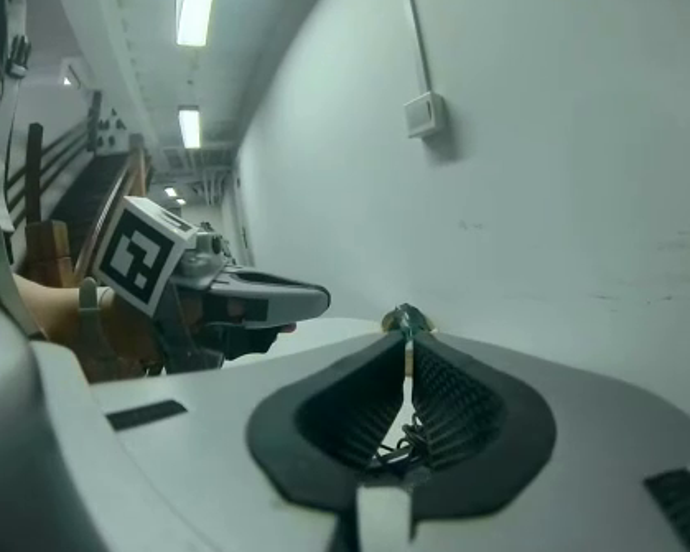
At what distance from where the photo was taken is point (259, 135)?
6.320 feet

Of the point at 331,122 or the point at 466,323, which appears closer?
the point at 466,323

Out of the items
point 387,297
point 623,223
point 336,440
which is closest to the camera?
point 336,440

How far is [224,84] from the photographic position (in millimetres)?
2026

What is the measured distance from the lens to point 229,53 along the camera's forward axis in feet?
5.197

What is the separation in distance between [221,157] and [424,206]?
415.8 cm

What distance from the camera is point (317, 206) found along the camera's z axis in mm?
1161

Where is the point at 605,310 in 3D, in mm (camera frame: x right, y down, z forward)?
(421, 89, 282)

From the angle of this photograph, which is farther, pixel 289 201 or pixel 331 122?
pixel 289 201

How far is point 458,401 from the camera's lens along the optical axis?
7.9 centimetres

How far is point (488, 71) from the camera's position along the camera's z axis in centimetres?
31.6

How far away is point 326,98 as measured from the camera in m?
0.866

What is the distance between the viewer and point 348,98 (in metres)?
0.740

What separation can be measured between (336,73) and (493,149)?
0.736 meters

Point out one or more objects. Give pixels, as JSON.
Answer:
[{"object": "cord", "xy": [410, 435]}]

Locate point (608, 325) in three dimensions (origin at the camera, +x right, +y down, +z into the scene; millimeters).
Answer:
(430, 117, 282)

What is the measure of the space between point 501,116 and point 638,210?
0.968 feet
